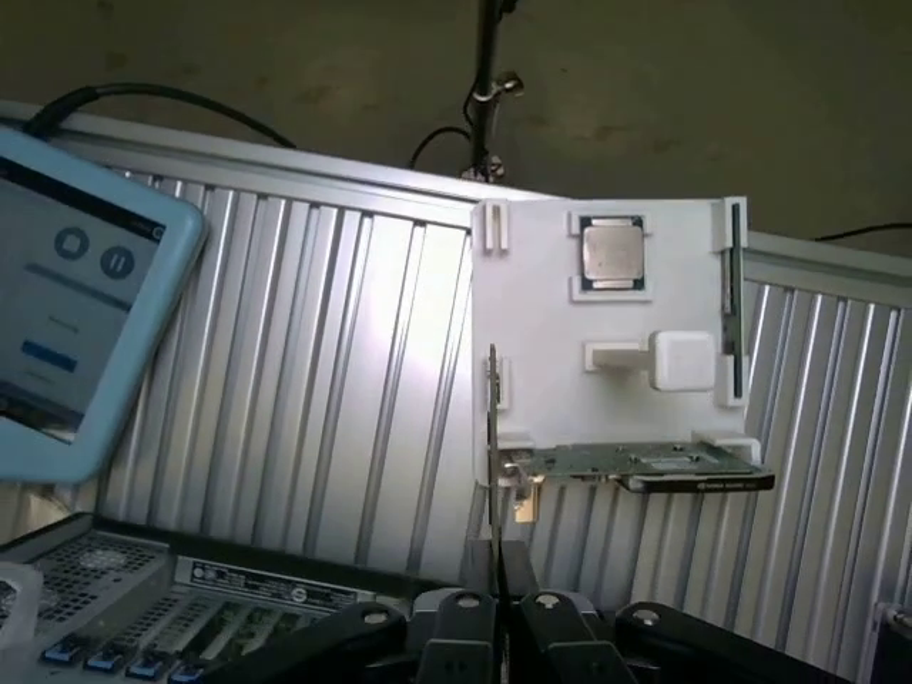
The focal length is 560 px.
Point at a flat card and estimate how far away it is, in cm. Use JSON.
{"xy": [641, 462], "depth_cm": 34.8}
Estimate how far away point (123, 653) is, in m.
0.274
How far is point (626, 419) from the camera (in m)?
0.404
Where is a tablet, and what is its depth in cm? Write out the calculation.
Pixel: (71, 315)
Opposite edges: (103, 168), (103, 463)
Size in pixels = 463 - 168 = 295 px
Actual size ≈ 20.4 cm
Depth = focal length · actual size / size in pixels = 560 · 20.4 / 295 = 38.7 cm
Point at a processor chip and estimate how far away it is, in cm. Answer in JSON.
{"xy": [613, 255], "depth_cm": 39.3}
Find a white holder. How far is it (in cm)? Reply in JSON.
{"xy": [542, 328], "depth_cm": 40.5}
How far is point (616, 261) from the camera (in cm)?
39.3
